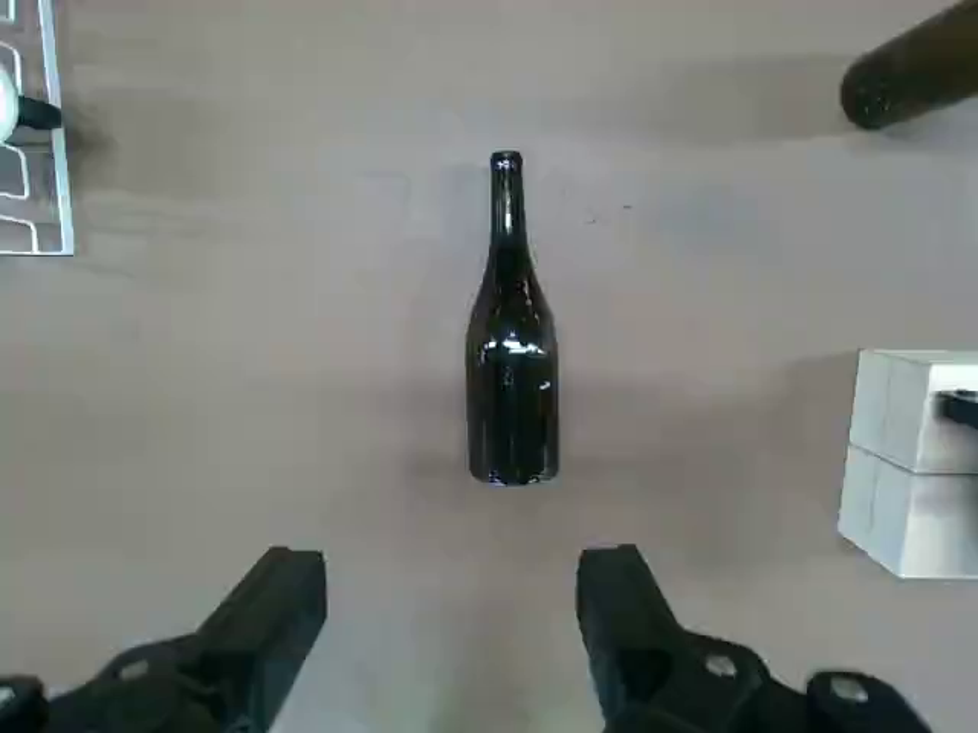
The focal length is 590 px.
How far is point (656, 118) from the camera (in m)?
0.557
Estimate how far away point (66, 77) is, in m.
0.537
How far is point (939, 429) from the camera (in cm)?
51.1
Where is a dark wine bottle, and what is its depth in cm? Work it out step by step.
Position in the image: (512, 384)
Endpoints: (511, 150), (511, 484)
Size in the image = 484 - 150 = 334 px
Physical size ≈ 29.4 cm
Distance from the camera = focal length × physical size / size in the image = 590 × 29.4 / 334 = 51.9 cm
